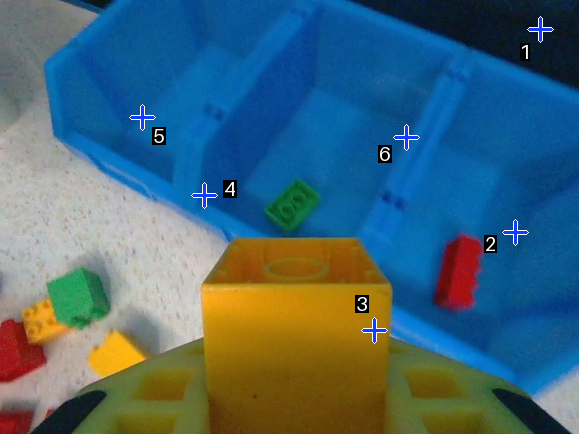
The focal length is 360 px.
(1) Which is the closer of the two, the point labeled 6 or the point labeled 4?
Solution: The point labeled 4 is closer.
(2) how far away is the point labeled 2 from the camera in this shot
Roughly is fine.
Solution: It's about 357 mm away.
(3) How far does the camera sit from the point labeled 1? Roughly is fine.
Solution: 305 mm, roughly.
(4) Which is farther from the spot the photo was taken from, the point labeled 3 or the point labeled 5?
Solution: The point labeled 5 is more distant.
